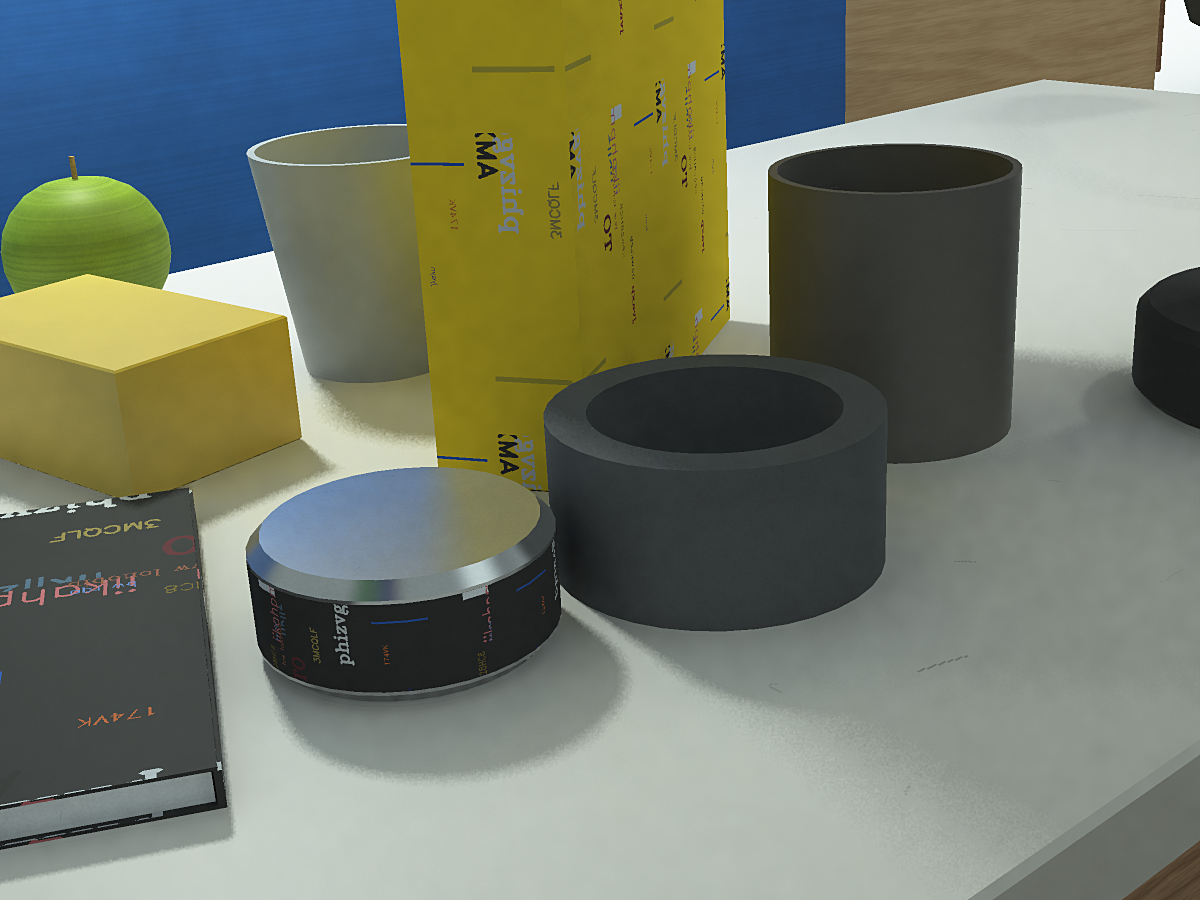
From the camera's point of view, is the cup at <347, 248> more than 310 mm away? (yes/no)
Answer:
Yes
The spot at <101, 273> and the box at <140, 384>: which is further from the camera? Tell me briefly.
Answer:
The spot at <101, 273> is further.
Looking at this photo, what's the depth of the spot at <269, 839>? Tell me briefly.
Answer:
Approximately 368 mm.
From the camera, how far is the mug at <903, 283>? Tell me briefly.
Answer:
About 537 mm.
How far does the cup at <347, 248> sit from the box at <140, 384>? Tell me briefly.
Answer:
The distance is about 122 mm.
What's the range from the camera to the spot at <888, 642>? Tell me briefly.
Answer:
440 mm.
